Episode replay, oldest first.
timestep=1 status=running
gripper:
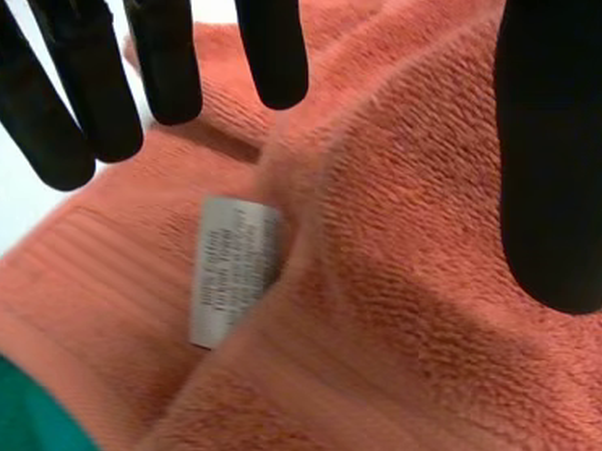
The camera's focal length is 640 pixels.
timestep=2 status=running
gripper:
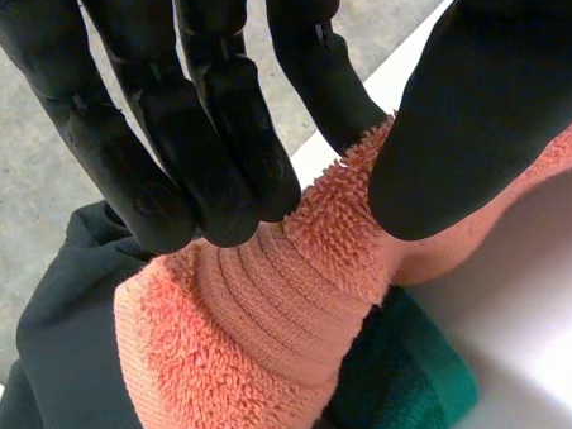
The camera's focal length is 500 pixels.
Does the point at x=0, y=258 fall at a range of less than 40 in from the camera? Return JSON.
{"result": true}
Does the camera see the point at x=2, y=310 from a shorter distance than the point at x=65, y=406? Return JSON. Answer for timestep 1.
{"result": false}
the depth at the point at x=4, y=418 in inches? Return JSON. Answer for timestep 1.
{"result_in": 8.4}
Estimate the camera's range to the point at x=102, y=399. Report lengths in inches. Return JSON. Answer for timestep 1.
{"result_in": 8.1}
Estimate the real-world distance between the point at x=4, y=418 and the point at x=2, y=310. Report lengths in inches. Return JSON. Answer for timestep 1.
{"result_in": 1.9}
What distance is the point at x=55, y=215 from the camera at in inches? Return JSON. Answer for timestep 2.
{"result_in": 21.8}
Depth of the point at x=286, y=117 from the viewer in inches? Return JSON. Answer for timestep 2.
{"result_in": 24.5}
